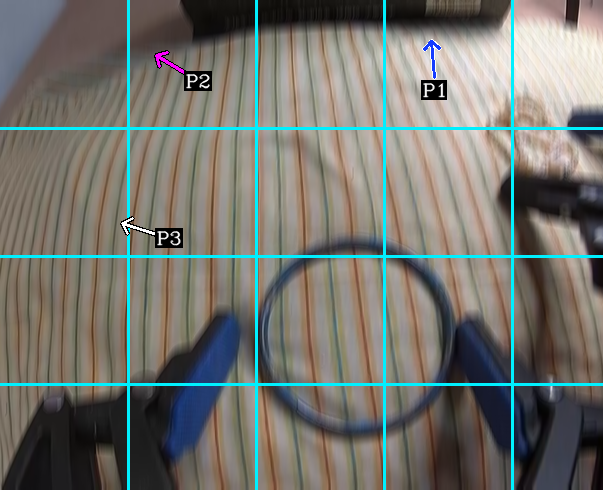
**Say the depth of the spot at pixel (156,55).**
18.0 centimeters

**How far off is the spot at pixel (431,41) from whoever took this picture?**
17.3 centimeters

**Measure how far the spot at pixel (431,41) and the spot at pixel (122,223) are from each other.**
20.0 centimeters

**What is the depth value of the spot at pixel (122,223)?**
13.5 centimeters

